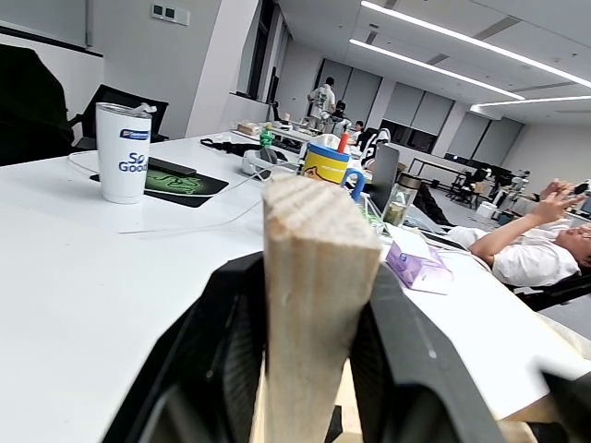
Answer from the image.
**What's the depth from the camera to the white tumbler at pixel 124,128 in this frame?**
485 mm

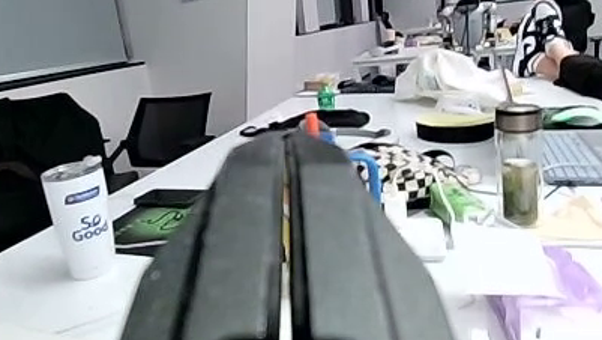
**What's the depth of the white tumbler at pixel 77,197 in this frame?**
683 mm

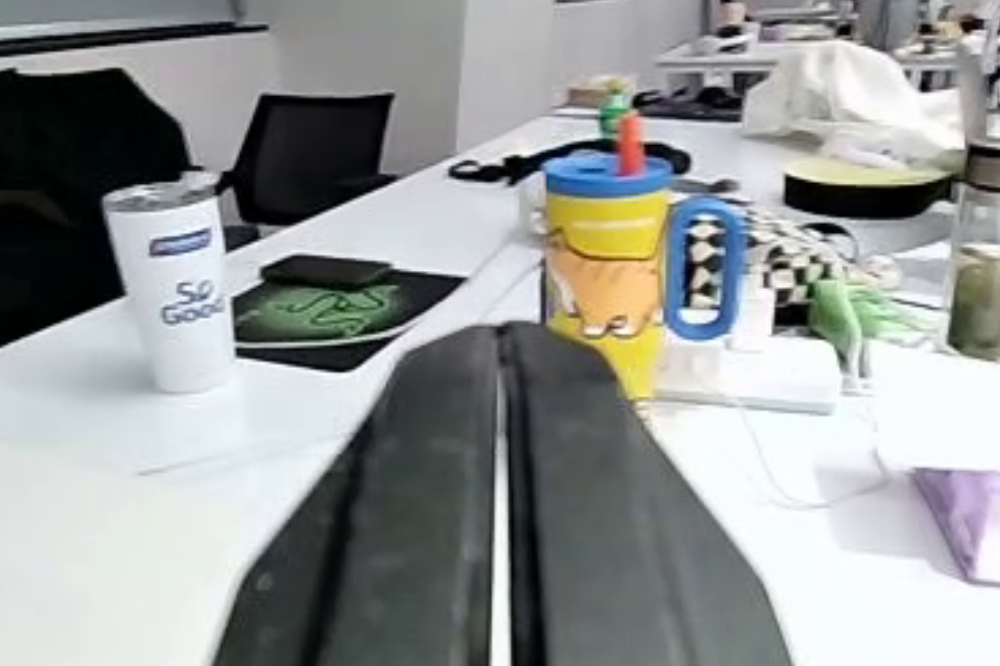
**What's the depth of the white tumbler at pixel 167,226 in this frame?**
660 mm

